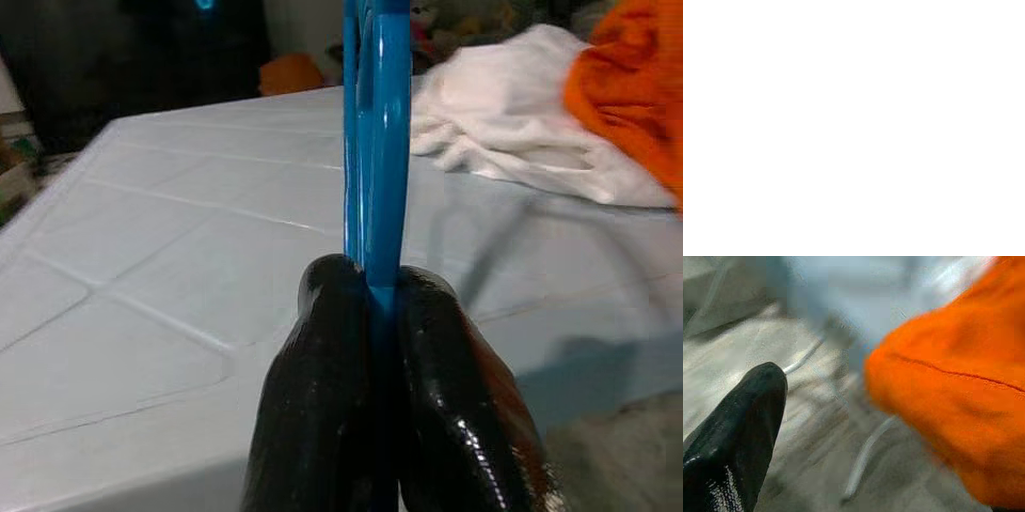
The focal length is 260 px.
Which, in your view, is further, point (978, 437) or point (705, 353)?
point (705, 353)

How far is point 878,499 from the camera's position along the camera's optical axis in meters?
0.865

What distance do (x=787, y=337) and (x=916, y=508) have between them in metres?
0.759

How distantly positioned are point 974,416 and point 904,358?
0.031 m

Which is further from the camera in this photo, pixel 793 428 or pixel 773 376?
pixel 793 428

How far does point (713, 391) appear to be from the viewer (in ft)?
2.734

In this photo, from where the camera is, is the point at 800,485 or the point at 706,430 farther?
the point at 800,485

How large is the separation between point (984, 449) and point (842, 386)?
0.920 metres

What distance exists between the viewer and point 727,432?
6.1 centimetres

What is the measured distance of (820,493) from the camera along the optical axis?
0.821 m

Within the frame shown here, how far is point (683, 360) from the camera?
2.764 feet

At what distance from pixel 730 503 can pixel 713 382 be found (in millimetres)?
889

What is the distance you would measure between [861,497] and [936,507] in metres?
0.274

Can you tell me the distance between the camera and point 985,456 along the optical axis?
0.070m

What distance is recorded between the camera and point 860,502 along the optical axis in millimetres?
846

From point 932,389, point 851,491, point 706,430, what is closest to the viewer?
point 706,430

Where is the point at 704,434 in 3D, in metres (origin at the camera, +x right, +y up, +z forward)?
(-0.035, -0.012, 0.060)

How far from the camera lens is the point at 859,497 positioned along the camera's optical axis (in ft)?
2.787

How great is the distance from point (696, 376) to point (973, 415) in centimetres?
93.5

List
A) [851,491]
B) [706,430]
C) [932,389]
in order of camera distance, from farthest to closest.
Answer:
[851,491], [932,389], [706,430]

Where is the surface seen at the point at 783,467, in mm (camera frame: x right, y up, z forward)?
(-219, -257, 815)

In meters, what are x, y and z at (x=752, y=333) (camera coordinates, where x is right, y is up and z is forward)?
(-0.372, 0.186, 0.948)

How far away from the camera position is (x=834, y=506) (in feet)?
2.691
